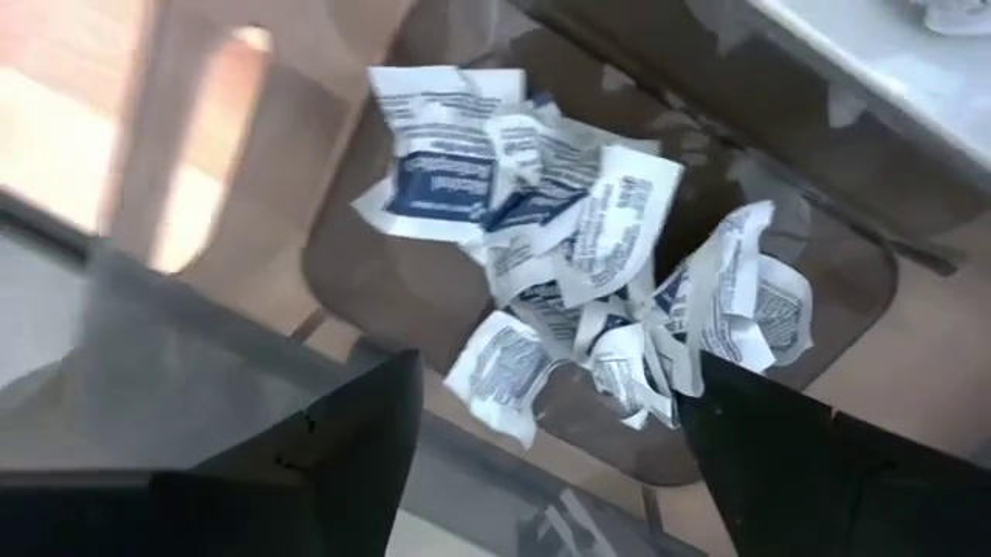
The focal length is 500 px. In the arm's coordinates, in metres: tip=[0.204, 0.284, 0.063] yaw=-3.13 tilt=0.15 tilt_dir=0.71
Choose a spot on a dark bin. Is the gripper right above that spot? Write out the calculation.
Dark bin: pixel (844, 287)
Where the gripper would land: (552, 276)
Offset right in the image ≈ 0.093 m
Offset up in the image ≈ -0.006 m
Image right, in the arm's axes = (cos(yaw), sin(yaw)) = (cos(-3.13), sin(-3.13)) = (-1.000, -0.012)
Image up, in the arm's axes = (-sin(yaw), cos(yaw)) = (0.012, -1.000)
Move = offset right · image right + offset up · image up = 0.093 · (-1.000, -0.012) + (-0.006) · (0.012, -1.000) = (-0.093, 0.005) m
Target = tip + move = (0.204, 0.284) + (-0.093, 0.005) = (0.111, 0.289) m
Distance to move = √((-0.093)² + 0.005²) = 0.093 m
Lined up (within 0.02 m)? 0.093 ≥ 0.02, so no
